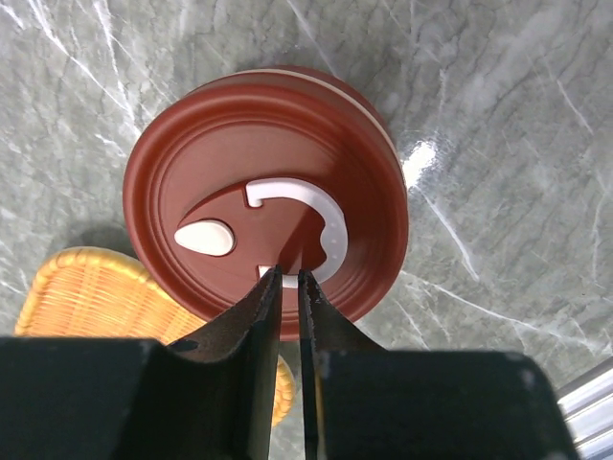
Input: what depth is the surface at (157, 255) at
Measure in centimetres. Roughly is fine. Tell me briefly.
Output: The surface at (157, 255) lies at roughly 16 centimetres from the camera.
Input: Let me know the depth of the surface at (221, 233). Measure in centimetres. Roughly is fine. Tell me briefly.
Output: In this image, the depth of the surface at (221, 233) is roughly 15 centimetres.
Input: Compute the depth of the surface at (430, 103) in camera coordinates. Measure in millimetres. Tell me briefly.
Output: The estimated depth of the surface at (430, 103) from the camera is 177 millimetres.
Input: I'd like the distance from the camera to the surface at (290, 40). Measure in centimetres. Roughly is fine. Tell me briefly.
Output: Looking through the camera, the surface at (290, 40) is about 17 centimetres away.
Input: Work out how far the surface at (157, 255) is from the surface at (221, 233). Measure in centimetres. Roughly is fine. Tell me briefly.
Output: distance from the surface at (157, 255) to the surface at (221, 233) is roughly 3 centimetres
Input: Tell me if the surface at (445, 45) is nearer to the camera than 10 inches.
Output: Yes.
